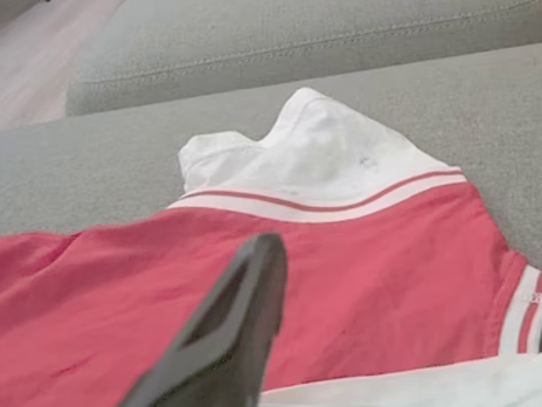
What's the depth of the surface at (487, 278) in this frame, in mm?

257 millimetres

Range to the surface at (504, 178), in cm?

31.6 centimetres

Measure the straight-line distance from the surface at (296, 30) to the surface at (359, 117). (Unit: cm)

32.1 centimetres

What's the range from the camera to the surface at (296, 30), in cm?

67.6 centimetres

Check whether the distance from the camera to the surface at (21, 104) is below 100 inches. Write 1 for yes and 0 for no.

1

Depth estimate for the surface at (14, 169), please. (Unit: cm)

51.0 centimetres

